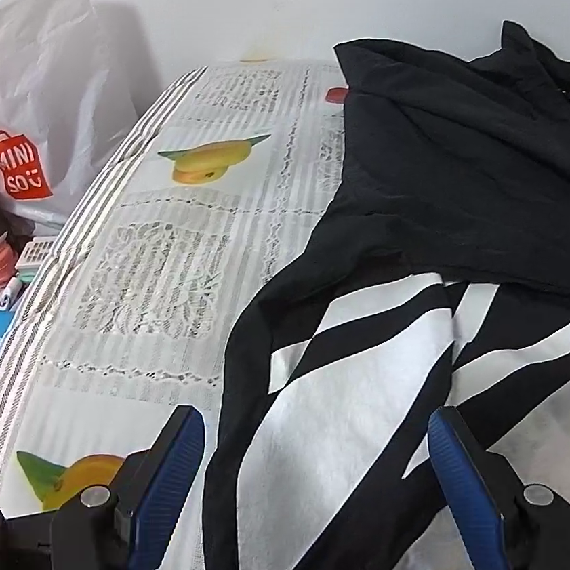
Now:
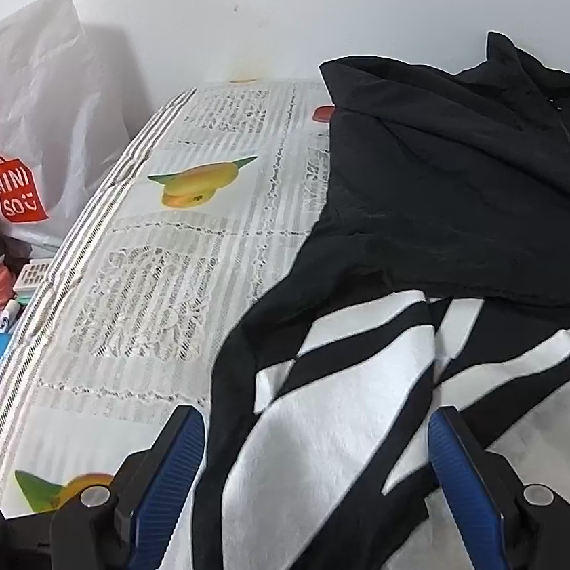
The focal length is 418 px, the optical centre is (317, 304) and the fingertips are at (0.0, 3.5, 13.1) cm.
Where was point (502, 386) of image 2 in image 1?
[518, 373]
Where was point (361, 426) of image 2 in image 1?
[380, 410]
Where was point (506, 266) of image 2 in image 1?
[522, 253]
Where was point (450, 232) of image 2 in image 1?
[467, 217]
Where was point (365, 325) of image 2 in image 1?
[383, 306]
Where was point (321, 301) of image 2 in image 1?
[339, 280]
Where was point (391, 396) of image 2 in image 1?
[409, 380]
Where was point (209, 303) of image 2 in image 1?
[221, 281]
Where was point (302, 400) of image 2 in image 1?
[319, 382]
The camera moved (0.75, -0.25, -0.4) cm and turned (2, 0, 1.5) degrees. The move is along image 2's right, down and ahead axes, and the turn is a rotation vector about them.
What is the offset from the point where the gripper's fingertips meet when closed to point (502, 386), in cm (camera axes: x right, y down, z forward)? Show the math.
Match in image 1: (518, 373)
Lens distortion: too large to triangulate
Depth ~ 16.9 cm
Right of the camera ~ 8.1 cm
Down from the camera ~ 3.6 cm
Offset = (right, down, depth) - fingertips = (8.1, 3.6, 16.9) - (0.0, 3.5, 13.1) = (8.1, 0.1, 3.8) cm
Would closing now pinch that exact spot? no
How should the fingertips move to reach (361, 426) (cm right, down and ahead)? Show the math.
Match in image 1: (380, 410)
Lens distortion: small
Without the rotation = (380, 410) rotated by (-2, 0, -1.5) degrees = (384, 424)
Disparity in x = 384 - 361 = 23 px
Pixels from centre = 384 - 317 = 67 px
Depth = (focal length * move right - pixels from centre * move ahead) / disparity = (418 * 0.75 - 67 * (-0.4)) / 23 = (313.5 - (-26.8)) / 23 = 340.3 / 23 = 14.8 cm
Right of the camera ~ 1.6 cm
Down from the camera ~ 4.5 cm
Offset = (right, down, depth) - fingertips = (1.6, 4.5, 14.8) - (0.0, 3.5, 13.1) = (1.6, 1.0, 1.7) cm
Would closing now pinch that exact spot? maybe
